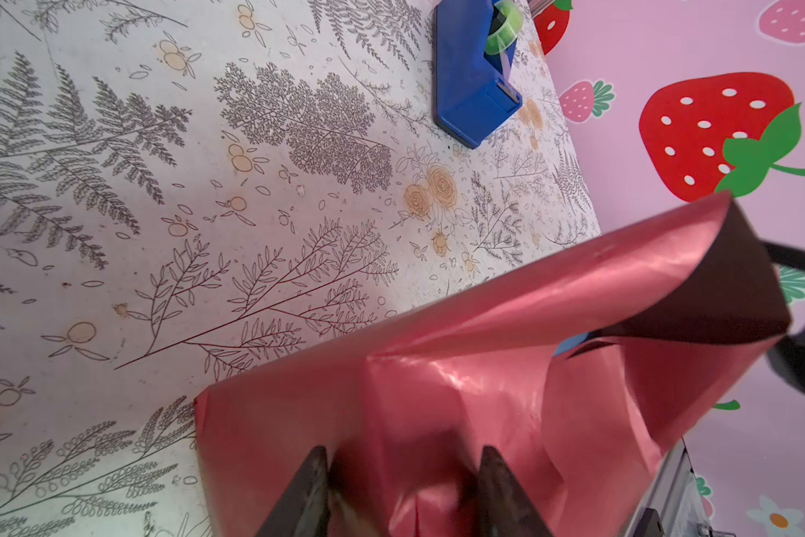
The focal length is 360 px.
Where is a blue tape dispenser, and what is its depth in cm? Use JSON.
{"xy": [476, 13], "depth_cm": 34.7}
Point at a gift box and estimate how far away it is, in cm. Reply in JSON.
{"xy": [450, 380], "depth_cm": 9.1}
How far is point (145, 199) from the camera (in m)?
0.176
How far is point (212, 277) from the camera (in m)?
0.187
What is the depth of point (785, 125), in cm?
48.2
